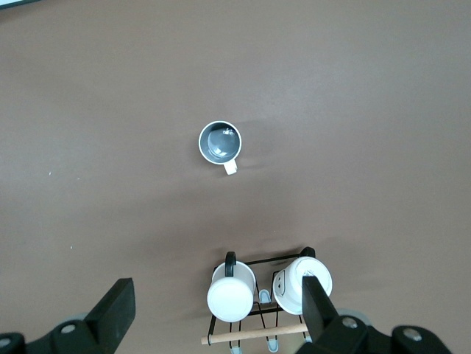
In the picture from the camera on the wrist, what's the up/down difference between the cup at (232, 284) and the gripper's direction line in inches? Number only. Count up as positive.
-7.0
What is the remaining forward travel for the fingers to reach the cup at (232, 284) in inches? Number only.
13.6
